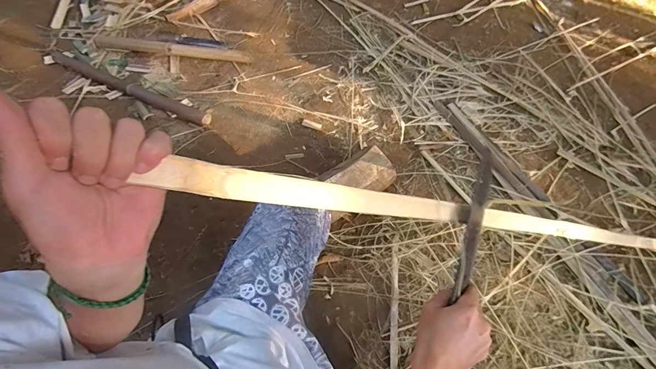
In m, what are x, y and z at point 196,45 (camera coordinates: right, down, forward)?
(-0.497, -0.522, 1.260)

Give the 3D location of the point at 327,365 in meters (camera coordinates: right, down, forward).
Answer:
(-0.001, 0.300, 0.556)

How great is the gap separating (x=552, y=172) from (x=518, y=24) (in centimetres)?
69.1

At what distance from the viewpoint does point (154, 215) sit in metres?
0.256

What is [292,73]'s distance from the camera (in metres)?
1.241

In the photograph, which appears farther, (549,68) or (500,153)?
(549,68)

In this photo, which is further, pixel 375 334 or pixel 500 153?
pixel 500 153

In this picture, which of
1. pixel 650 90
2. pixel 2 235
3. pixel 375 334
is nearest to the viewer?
pixel 375 334

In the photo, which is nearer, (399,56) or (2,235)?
(2,235)

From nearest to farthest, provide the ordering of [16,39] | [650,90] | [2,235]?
[2,235] < [650,90] < [16,39]

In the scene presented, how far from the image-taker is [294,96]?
3.871 ft

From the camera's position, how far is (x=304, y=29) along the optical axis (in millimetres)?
1329

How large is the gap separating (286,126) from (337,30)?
503mm

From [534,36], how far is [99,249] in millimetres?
1597

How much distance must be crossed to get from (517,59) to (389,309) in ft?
3.490

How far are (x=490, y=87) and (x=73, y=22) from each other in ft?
5.409

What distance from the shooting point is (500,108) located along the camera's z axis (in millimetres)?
1149

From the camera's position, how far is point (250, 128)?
1.109 m

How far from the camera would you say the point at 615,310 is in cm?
84.1

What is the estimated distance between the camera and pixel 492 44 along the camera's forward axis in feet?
4.302

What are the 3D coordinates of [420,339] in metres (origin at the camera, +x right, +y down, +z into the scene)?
(0.119, 0.200, 0.433)

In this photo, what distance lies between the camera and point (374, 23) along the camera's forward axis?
4.411ft

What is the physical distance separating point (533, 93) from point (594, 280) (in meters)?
0.648
